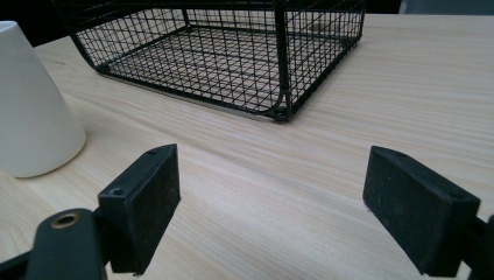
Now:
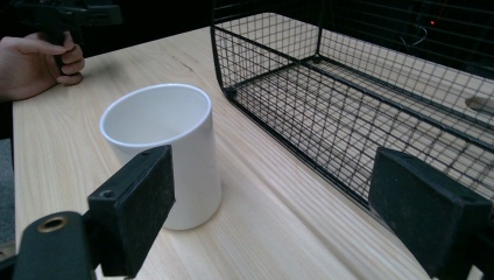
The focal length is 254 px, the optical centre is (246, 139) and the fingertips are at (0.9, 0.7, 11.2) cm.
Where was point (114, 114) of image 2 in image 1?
out of view
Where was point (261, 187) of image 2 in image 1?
[130, 123]
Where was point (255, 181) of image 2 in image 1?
[124, 121]
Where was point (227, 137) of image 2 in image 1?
[98, 99]
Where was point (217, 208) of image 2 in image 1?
[81, 148]
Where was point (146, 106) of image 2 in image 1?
out of view
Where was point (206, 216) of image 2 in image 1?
[69, 157]
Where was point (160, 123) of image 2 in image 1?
out of view
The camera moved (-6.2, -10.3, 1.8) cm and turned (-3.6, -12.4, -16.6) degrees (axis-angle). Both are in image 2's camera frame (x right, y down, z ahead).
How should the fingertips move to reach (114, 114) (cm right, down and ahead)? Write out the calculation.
In image 1: out of view, so can't triangulate
Depth by eye: about 17.9 cm
Right of the camera = (x - centre x) * depth / focal length = (114 - 246) * 17.9 / 254 = -9.3 cm
Down from the camera = (y - centre y) * depth / focal length = (114 - 139) * 17.9 / 254 = -1.8 cm
From the fingertips = (right, down, depth) - fingertips = (-9.3, -1.8, 17.9) - (0.9, 0.7, 11.2) = (-10.2, -2.5, 6.7) cm
Would closing now pinch that exact spot? no
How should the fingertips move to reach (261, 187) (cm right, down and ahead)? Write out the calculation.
In image 1: (130, 123)
Lens distortion: small
With the camera's turn undone = (130, 123) rotated by (3.6, 12.4, 16.6) degrees = (201, 86)
Parallax in y = 86 - 187 = -101 px
Pixels from centre = 86 - 139 = -53 px
Depth = (focal length * move down - pixels from centre * move ahead) / parallax = (254 * (-10.3) - (-53) * 1.8) / (-101) = (-2616.2 - (-95.4)) / (-101) = -2520.8 / (-101) = 25.0 cm
Right of the camera = (x - centre x) * depth / focal length = (261 - 246) * 25.0 / 254 = 1.5 cm
Down from the camera = (y - centre y) * depth / focal length = (187 - 139) * 25.0 / 254 = 4.7 cm
From the fingertips = (right, down, depth) - fingertips = (1.5, 4.7, 25.0) - (0.9, 0.7, 11.2) = (0.6, 4.0, 13.8) cm
Would closing now pinch that exact spot? no
